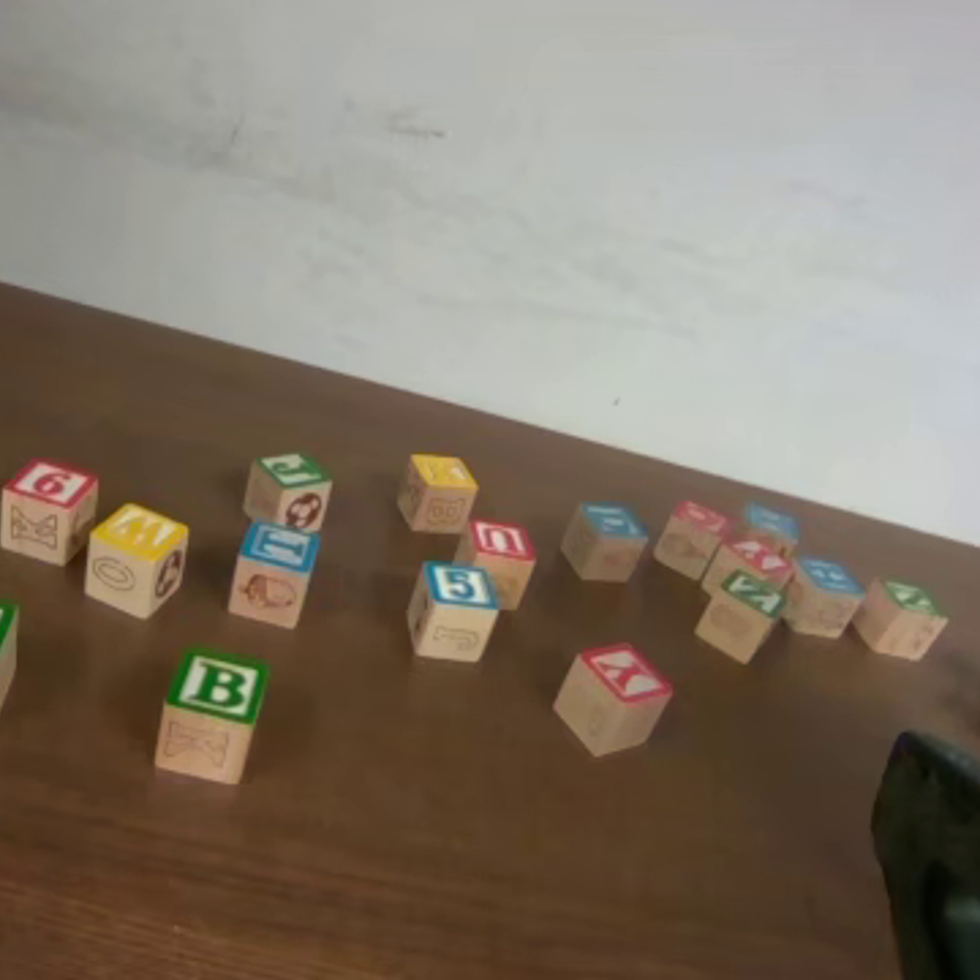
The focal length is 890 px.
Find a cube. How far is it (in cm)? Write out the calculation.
Position in the image: (213, 703)
Edges: (194, 775), (227, 654)
Size in the image = sqrt((227 - 194)^2 + (775 - 654)^2) = 125 px
Actual size: about 4.2 cm
Distance from the camera = focal length * actual size / size in the image = 890 * 4.2 / 125 = 29.9 cm
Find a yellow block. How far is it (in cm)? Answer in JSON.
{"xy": [142, 532], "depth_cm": 36.2}
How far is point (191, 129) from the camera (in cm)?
55.8
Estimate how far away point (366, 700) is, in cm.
35.5
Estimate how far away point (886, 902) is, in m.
0.333
